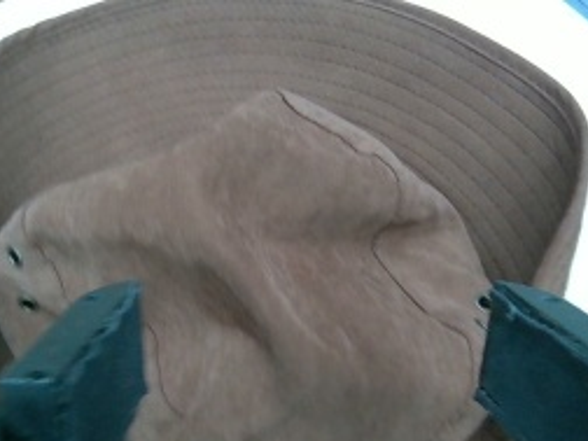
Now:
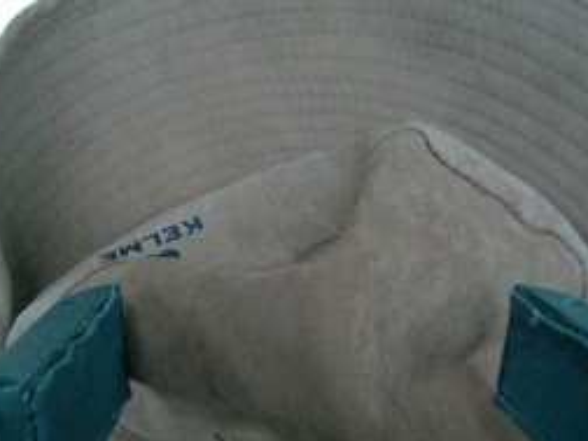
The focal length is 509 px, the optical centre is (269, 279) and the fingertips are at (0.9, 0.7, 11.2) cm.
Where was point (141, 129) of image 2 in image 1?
[96, 130]
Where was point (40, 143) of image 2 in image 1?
[16, 140]
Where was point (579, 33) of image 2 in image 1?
[421, 44]
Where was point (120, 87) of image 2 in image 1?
[79, 98]
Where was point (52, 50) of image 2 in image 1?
[25, 70]
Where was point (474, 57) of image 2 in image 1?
[349, 65]
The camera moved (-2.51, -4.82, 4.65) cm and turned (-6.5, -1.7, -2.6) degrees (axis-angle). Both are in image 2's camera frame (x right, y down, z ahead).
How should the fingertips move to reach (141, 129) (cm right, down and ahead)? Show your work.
Same point in image 1: (96, 130)
Lens distortion: small
Corrected for the turn = (96, 130) rotated by (6.5, 1.7, 2.6) degrees = (114, 59)
Parallax in y = 59 − 129 = -70 px
Pixels from centre = 59 − 279 = -220 px
Depth = (focal length × move down − pixels from centre × move ahead) ÷ parallax = (509 × (-4.82) − (-220) × 4.65) ÷ (-70) = (-2453.38 − (-1023)) ÷ (-70) = -1430.38 ÷ (-70) = 20.4 cm
Right of the camera = (x − centre x) × depth ÷ focal length = (141 − 269) × 20.4 ÷ 509 = -5.1 cm
Down from the camera = (y − centre y) × depth ÷ focal length = (129 − 279) × 20.4 ÷ 509 = -6.0 cm
Offset = (right, down, depth) − fingertips = (-5.1, -6.0, 20.4) − (0.9, 0.7, 11.2) = (-6.0, -6.7, 9.2) cm
Between the fingers? no
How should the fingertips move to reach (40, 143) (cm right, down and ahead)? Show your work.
Same point in image 1: (16, 140)
Lens distortion: small
Corrected for the turn = (16, 140) rotated by (6.5, 1.7, 2.6) degrees = (33, 67)
Parallax in y = 67 − 143 = -76 px
Pixels from centre = 67 − 279 = -212 px
Depth = (focal length × move down − pixels from centre × move ahead) ÷ parallax = (509 × (-4.82) − (-212) × 4.65) ÷ (-76) = (-2453.38 − (-985.8)) ÷ (-76) = -1467.58 ÷ (-76) = 19.3 cm
Right of the camera = (x − centre x) × depth ÷ focal length = (40 − 269) × 19.3 ÷ 509 = -8.7 cm
Down from the camera = (y − centre y) × depth ÷ focal length = (143 − 279) × 19.3 ÷ 509 = -5.2 cm
Offset = (right, down, depth) − fingertips = (-8.7, -5.2, 19.3) − (0.9, 0.7, 11.2) = (-9.6, -5.9, 8.1) cm
Between the fingers? no
